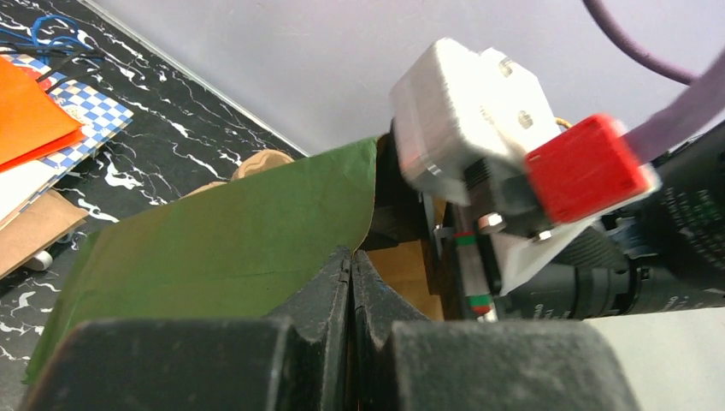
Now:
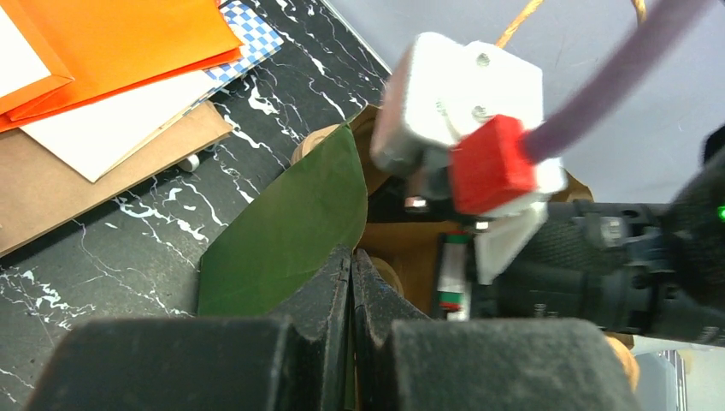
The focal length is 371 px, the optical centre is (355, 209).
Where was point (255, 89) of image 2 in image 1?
[111, 166]
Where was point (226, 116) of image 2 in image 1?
[80, 200]
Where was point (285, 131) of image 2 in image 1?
[153, 202]
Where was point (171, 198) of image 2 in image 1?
[22, 305]
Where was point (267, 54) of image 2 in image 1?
[116, 129]
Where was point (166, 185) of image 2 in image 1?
[13, 292]
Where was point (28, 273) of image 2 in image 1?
out of view
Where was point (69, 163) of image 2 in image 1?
out of view
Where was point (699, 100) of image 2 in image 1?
hidden
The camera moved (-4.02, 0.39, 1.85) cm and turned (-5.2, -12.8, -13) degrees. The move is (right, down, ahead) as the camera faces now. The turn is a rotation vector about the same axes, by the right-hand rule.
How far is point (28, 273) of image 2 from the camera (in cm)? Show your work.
In image 1: out of view, so can't triangulate
Estimated depth: about 28.8 cm
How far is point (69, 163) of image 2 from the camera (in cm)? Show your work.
In image 1: out of view, so can't triangulate
Estimated depth: about 29.1 cm
